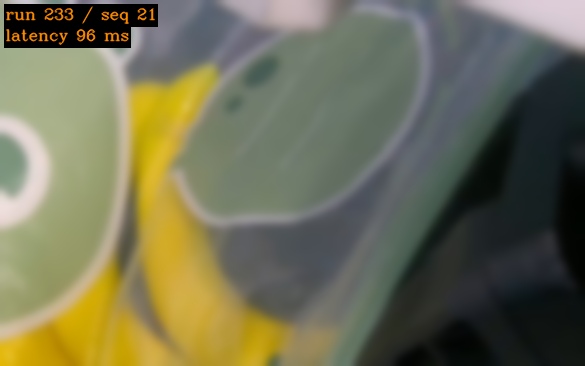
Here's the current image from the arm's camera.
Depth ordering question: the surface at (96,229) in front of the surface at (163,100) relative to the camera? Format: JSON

{"result": true}

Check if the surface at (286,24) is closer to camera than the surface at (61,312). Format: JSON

{"result": true}

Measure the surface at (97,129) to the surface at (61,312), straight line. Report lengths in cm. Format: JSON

{"result_cm": 6.5}

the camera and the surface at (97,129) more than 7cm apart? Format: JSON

{"result": true}

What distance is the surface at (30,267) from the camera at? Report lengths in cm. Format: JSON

{"result_cm": 16.0}

